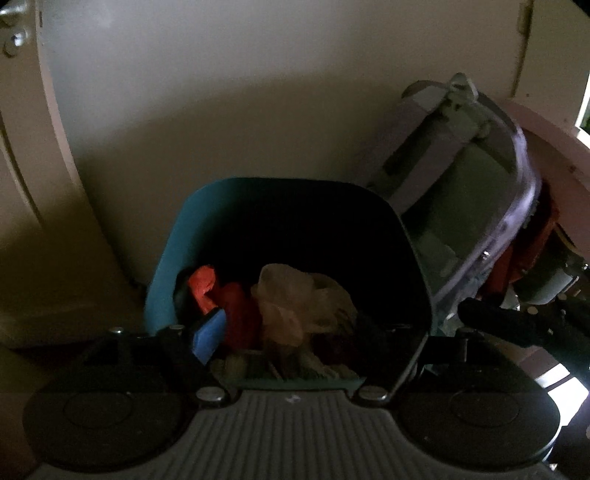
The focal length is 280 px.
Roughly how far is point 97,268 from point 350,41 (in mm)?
732

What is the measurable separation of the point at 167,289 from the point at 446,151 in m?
0.364

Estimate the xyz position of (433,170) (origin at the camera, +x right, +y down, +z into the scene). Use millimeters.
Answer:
(192, -100, 335)

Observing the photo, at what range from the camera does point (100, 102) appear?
379 millimetres

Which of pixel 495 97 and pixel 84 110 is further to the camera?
pixel 495 97

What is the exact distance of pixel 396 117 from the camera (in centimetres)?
37.3

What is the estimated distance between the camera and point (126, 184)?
20.52 inches

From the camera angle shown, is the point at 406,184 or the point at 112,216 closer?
the point at 406,184

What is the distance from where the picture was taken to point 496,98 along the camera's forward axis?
0.448 m

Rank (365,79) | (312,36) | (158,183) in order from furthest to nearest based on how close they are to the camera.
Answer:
(158,183), (365,79), (312,36)

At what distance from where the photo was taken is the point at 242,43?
0.367 m

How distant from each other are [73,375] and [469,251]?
1.291 ft

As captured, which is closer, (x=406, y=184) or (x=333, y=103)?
(x=406, y=184)

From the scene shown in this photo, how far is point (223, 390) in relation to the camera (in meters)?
0.062

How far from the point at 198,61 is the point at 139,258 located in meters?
0.532

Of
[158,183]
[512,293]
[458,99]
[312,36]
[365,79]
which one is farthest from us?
[512,293]

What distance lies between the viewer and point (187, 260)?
0.881ft

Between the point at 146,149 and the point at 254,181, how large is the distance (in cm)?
32.3

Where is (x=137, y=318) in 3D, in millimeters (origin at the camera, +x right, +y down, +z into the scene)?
(-482, 230, 752)

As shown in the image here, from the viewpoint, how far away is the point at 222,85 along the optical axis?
41.8 cm

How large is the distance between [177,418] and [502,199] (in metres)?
0.364

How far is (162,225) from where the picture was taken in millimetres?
620

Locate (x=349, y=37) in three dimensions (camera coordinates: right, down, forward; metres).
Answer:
(0.099, -0.355, 0.375)
